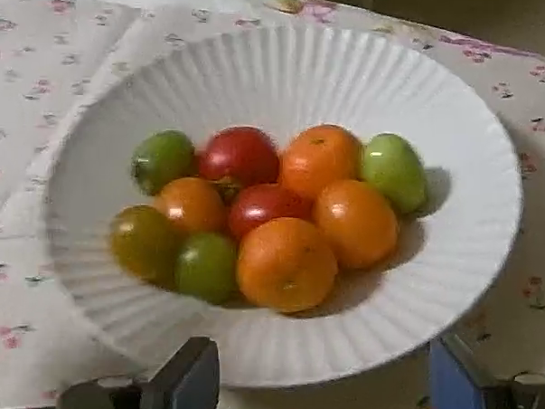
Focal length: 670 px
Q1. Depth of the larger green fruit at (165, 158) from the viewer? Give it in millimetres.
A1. 297 millimetres.

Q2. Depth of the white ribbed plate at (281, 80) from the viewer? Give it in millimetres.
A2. 353 millimetres.

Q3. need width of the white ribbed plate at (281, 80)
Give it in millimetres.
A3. 204 millimetres.

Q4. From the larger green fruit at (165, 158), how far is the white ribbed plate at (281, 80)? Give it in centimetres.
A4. 8.6 centimetres.

